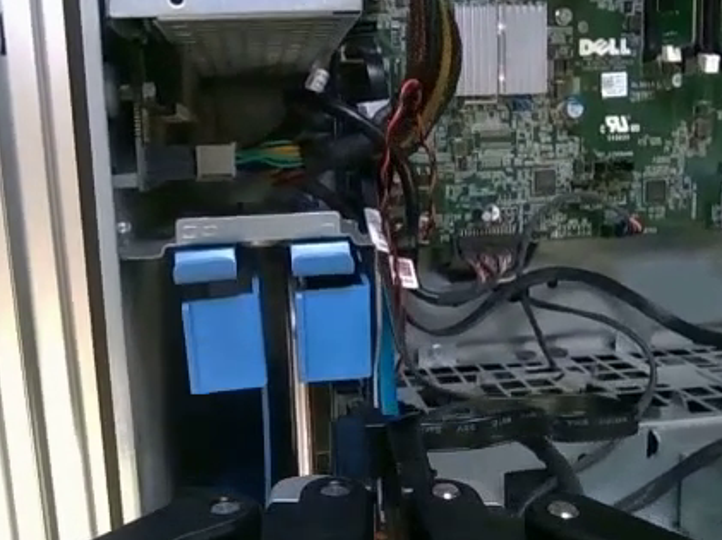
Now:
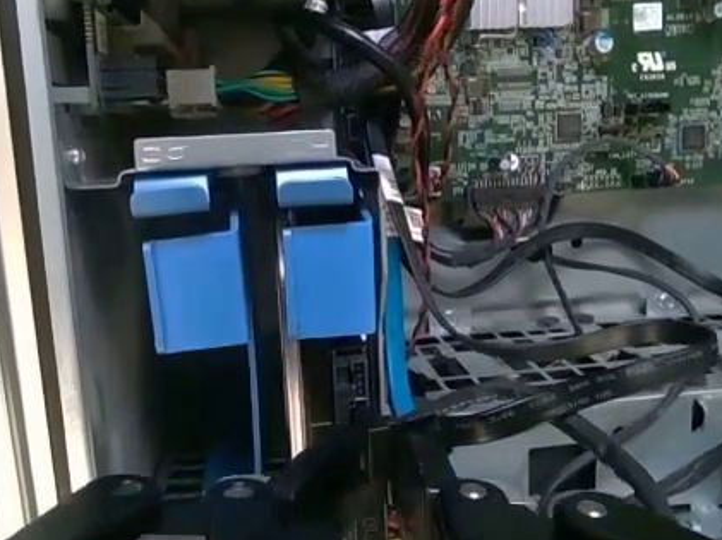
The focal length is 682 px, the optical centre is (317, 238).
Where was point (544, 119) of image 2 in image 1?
[522, 174]
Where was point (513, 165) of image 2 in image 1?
[494, 216]
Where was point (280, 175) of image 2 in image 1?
[293, 249]
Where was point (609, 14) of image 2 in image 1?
[580, 82]
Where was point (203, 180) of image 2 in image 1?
[231, 252]
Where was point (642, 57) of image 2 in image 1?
[609, 120]
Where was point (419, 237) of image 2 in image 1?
[409, 284]
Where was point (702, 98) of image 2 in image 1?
[663, 156]
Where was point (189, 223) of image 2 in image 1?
[219, 287]
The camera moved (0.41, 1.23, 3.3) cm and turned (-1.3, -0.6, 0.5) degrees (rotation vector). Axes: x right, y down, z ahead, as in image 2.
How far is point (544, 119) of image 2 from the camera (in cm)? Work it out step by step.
Same point in image 1: (522, 174)
Lens distortion: small
With the camera's turn undone = (522, 174) rotated by (1.3, 0.6, -0.5) degrees = (530, 156)
Disparity in y = 156 − 119 = 37 px
Pixels from centre = 156 − 238 = -82 px
Depth = (focal length × move down − pixels from centre × move ahead) ÷ disparity = (682 × 1.23 − (-82) × 3.3) ÷ 37 = (838.86 − (-270.6)) ÷ 37 = 1109.46 ÷ 37 = 30.0 cm
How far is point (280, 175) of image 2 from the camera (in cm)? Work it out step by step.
Same point in image 1: (293, 249)
Lens distortion: small
With the camera's turn undone = (293, 249) rotated by (1.3, 0.6, -0.5) degrees = (300, 234)
Disparity in y = 234 − 175 = 59 px
Pixels from centre = 234 − 238 = -4 px
Depth = (focal length × move down − pixels from centre × move ahead) ÷ disparity = (682 × 1.23 − (-4) × 3.3) ÷ 59 = (838.86 − (-13.2)) ÷ 59 = 852.06 ÷ 59 = 14.4 cm
